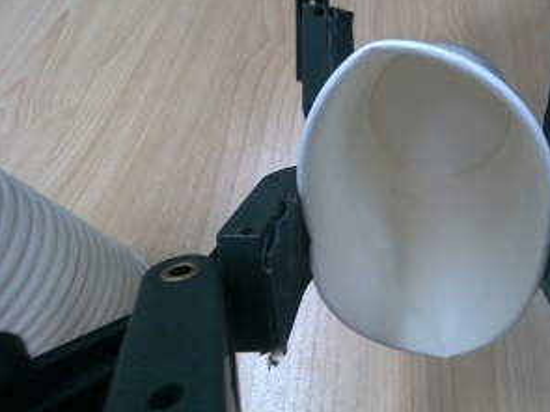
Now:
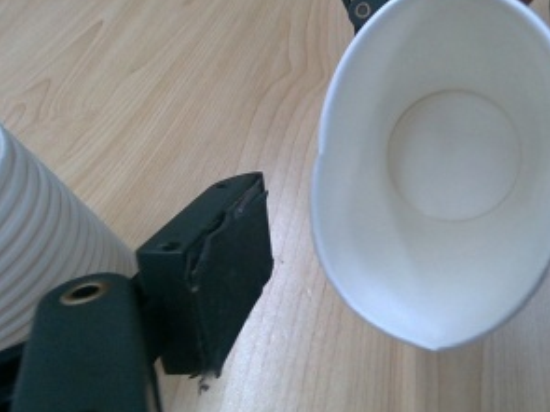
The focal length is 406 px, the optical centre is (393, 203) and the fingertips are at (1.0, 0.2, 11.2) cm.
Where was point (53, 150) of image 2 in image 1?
[37, 154]
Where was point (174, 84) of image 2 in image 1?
[150, 69]
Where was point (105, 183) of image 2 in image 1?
[94, 182]
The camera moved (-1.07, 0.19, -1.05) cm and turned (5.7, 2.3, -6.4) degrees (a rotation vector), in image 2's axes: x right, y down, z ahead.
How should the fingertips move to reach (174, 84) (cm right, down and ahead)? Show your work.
In image 1: (150, 69)
Lens distortion: small
Without the rotation = (150, 69) rotated by (-5.7, -2.3, 6.4) degrees = (150, 83)
Disparity in x = 150 - 174 = -24 px
Pixels from centre = 150 - 393 = -243 px
Depth = (focal length · move right - pixels from centre · move ahead) / disparity = (406 · (-1.07) - (-243) · (-1.05)) / (-24) = (-434.42 - 255.15) / (-24) = -689.57 / (-24) = 28.7 cm
Right of the camera = (x - centre x) · depth / focal length = (174 - 393) · 28.7 / 406 = -15.5 cm
Down from the camera = (y - centre y) · depth / focal length = (84 - 203) · 28.7 / 406 = -8.4 cm
Offset = (right, down, depth) - fingertips = (-15.5, -8.4, 28.7) - (1.0, 0.2, 11.2) = (-16.5, -8.6, 17.5) cm
Would the fingertips close on that exact spot? no
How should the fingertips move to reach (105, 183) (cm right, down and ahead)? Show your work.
In image 1: (94, 182)
Lens distortion: small
Without the rotation = (94, 182) rotated by (-5.7, -2.3, 6.4) degrees = (72, 187)
Disparity in x = 72 - 105 = -33 px
Pixels from centre = 72 - 393 = -321 px
Depth = (focal length · move right - pixels from centre · move ahead) / disparity = (406 · (-1.07) - (-321) · (-1.05)) / (-33) = (-434.42 - 337.05) / (-33) = -771.47 / (-33) = 23.4 cm
Right of the camera ≈ -16.8 cm
Down from the camera ≈ -1.2 cm
Offset = (right, down, depth) - fingertips = (-16.8, -1.2, 23.4) - (1.0, 0.2, 11.2) = (-17.8, -1.4, 12.2) cm
Would the fingertips close on that exact spot? no
